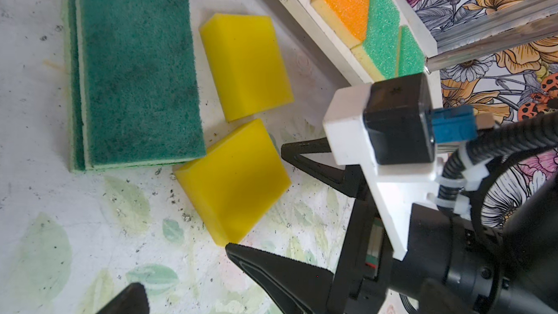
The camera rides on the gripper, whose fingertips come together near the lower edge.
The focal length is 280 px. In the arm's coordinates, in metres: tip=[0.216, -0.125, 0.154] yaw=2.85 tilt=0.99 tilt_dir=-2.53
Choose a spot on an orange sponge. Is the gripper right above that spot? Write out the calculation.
Orange sponge: at (340, 3)
Spot straight below the gripper: (137, 257)
Error right in the picture: about 0.136 m
Error up in the picture: about 0.219 m
Picture right, in the arm's axes = (cos(yaw), sin(yaw)) = (cos(2.85), sin(2.85)) = (-0.958, 0.287)
Picture up, in the arm's axes = (-sin(yaw), cos(yaw)) = (-0.287, -0.958)
Move = error right * picture right + error up * picture up = 0.136 * (-0.958, 0.287) + 0.219 * (-0.287, -0.958) = (-0.193, -0.171) m
Target = tip + move = (0.216, -0.125) + (-0.193, -0.171) = (0.023, -0.296) m
Length of the move = sqrt((-0.193)^2 + (-0.171)^2) = 0.258 m
Lined up (within 0.02 m)? 0.258 >= 0.02, so no
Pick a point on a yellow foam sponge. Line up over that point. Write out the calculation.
Yellow foam sponge: at (233, 183)
Spot straight below the gripper: (137, 257)
Error right in the picture: about 0.060 m
Error up in the picture: about 0.051 m
Picture right, in the arm's axes = (cos(yaw), sin(yaw)) = (cos(2.85), sin(2.85)) = (-0.958, 0.287)
Picture up, in the arm's axes = (-sin(yaw), cos(yaw)) = (-0.287, -0.958)
Move = error right * picture right + error up * picture up = 0.060 * (-0.958, 0.287) + 0.051 * (-0.287, -0.958) = (-0.072, -0.032) m
Target = tip + move = (0.216, -0.125) + (-0.072, -0.032) = (0.144, -0.157) m
Length of the move = sqrt((-0.072)^2 + (-0.032)^2) = 0.079 m
Lined up before the move (within 0.02 m)? 0.079 >= 0.02, so no
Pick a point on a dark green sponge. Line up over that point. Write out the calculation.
Dark green sponge: at (139, 88)
Spot straight below the gripper: (137, 257)
Error right in the picture: about -0.024 m
Error up in the picture: about 0.098 m
Picture right, in the arm's axes = (cos(yaw), sin(yaw)) = (cos(2.85), sin(2.85)) = (-0.958, 0.287)
Picture up, in the arm's axes = (-sin(yaw), cos(yaw)) = (-0.287, -0.958)
Move = error right * picture right + error up * picture up = -0.024 * (-0.958, 0.287) + 0.098 * (-0.287, -0.958) = (-0.005, -0.101) m
Target = tip + move = (0.216, -0.125) + (-0.005, -0.101) = (0.211, -0.226) m
Length of the move = sqrt((-0.005)^2 + (-0.101)^2) = 0.101 m
Lined up before the move (within 0.02 m)? 0.101 >= 0.02, so no
